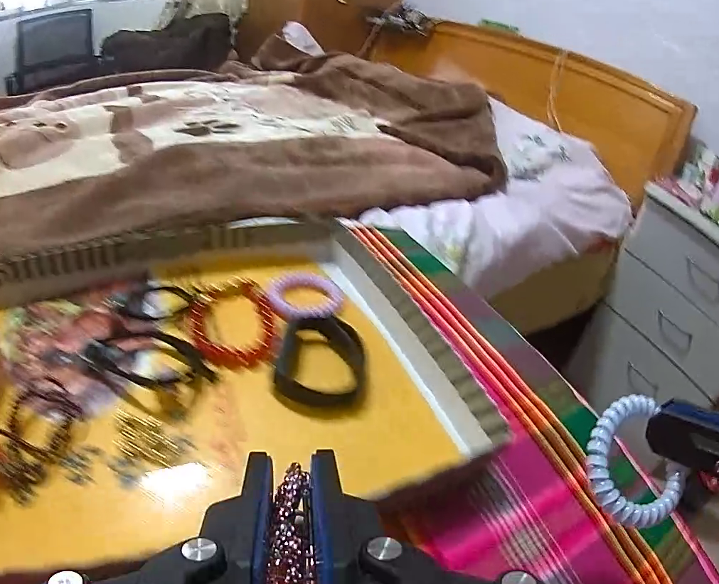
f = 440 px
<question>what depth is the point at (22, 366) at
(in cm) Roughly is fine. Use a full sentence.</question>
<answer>Seen from the camera, the point at (22, 366) lies at a depth of 21 centimetres.</answer>
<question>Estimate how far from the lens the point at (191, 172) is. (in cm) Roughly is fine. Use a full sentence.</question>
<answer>The camera sees the point at (191, 172) at a depth of 63 centimetres.</answer>
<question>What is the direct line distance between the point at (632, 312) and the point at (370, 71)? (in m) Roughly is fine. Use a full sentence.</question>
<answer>Going straight from the point at (632, 312) to the point at (370, 71) covers 1.13 metres.</answer>
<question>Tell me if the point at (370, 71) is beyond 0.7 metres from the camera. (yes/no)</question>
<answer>Yes</answer>
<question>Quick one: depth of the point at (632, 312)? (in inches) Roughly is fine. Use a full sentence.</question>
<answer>The z-distance from the camera to the point at (632, 312) is 35 inches.</answer>
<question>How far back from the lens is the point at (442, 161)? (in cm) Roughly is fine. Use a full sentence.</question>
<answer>The depth of the point at (442, 161) is 90 centimetres.</answer>
